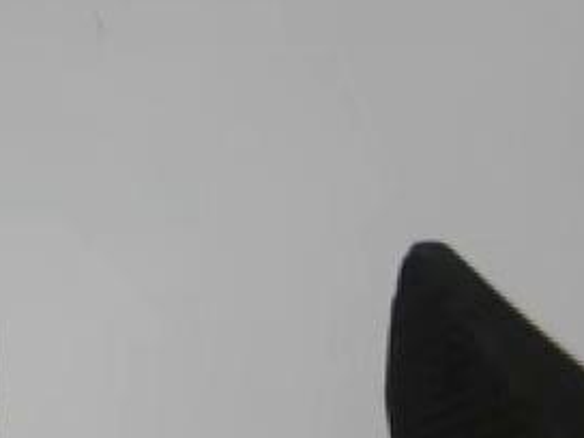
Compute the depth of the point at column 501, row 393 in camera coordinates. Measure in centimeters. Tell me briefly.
The camera is 9.1 centimeters from the point at column 501, row 393.

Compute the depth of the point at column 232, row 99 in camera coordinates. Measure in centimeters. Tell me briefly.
The camera is 42.1 centimeters from the point at column 232, row 99.

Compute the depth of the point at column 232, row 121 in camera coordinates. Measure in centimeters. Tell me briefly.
The camera is 41.5 centimeters from the point at column 232, row 121.

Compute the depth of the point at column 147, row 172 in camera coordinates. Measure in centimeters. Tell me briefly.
The camera is 40.3 centimeters from the point at column 147, row 172.

